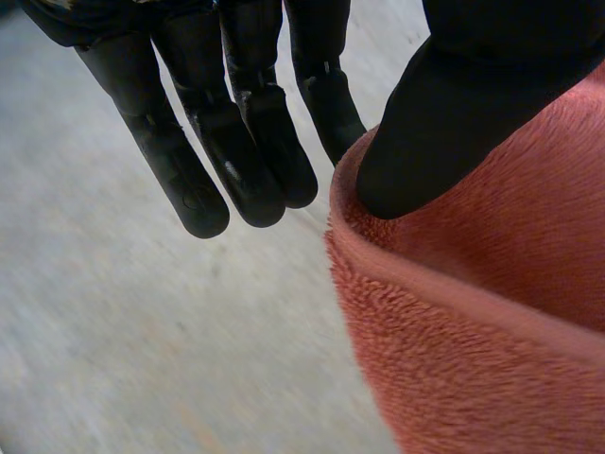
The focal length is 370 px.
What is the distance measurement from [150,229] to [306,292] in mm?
321

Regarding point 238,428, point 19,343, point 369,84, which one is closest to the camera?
point 238,428

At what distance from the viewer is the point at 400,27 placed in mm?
823

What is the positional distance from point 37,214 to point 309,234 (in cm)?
56.1

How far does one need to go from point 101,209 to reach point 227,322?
362 mm

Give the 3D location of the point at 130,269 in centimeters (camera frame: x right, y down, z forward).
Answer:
(-30.7, 6.9, 65.8)

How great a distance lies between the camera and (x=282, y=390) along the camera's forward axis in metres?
0.536

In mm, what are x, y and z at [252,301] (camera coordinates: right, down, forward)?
(-82, 115, 601)

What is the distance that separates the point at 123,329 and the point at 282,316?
266 millimetres

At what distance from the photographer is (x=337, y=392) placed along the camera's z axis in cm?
52.6

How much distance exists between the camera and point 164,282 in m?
0.637

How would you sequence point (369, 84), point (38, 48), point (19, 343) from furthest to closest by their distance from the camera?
point (38, 48) > point (369, 84) > point (19, 343)

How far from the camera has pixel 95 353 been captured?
598 mm

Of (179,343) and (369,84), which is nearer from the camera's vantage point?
(179,343)

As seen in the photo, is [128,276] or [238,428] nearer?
[238,428]

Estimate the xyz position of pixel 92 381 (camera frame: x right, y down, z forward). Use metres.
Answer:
(-0.332, 0.238, 0.578)

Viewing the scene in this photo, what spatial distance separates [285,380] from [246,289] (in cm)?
15.6

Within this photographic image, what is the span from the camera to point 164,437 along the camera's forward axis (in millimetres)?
529

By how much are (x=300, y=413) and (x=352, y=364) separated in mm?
100

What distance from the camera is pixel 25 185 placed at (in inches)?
30.91

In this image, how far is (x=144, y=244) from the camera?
0.676m

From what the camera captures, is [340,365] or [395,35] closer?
[340,365]

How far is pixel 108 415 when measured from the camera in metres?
0.552
